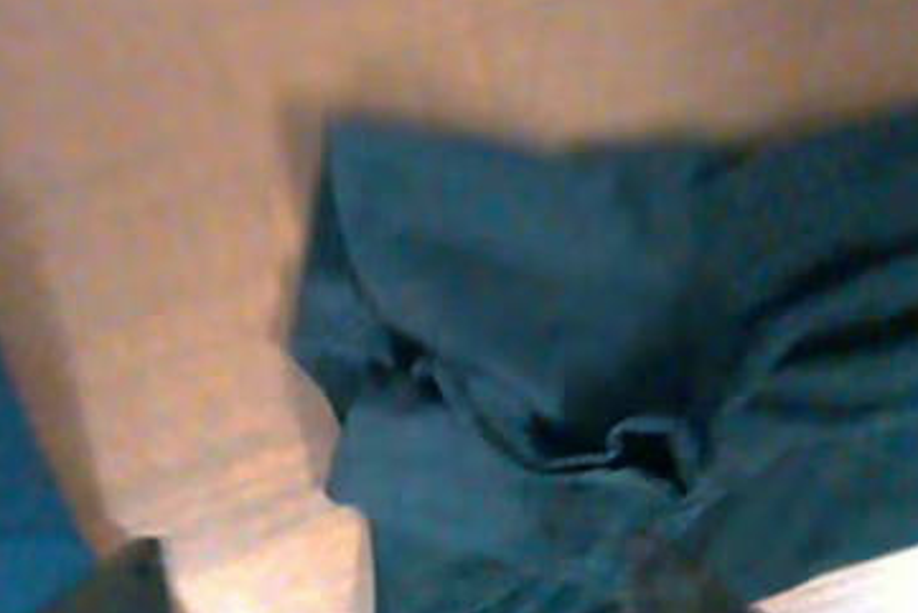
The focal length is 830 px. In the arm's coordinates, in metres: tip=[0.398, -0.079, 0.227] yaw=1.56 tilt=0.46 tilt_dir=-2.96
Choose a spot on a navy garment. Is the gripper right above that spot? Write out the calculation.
Navy garment: at (776, 352)
Spot straight below the gripper: (452, 380)
Offset right in the image ≈ 0.118 m
Offset up in the image ≈ 0.011 m
Image right, in the arm's axes = (cos(yaw), sin(yaw)) = (cos(1.56), sin(1.56)) = (0.011, 1.000)
Image up, in the arm's axes = (-sin(yaw), cos(yaw)) = (-1.000, 0.011)
Move = offset right · image right + offset up · image up = 0.118 · (0.011, 1.000) + 0.011 · (-1.000, 0.011) = (-0.010, 0.118) m
New position = tip + move = (0.398, -0.079) + (-0.010, 0.118) = (0.388, 0.039) m
Length of the move = √((-0.010)² + 0.118²) = 0.118 m
Lined up (within 0.02 m)? 0.118 ≥ 0.02, so no
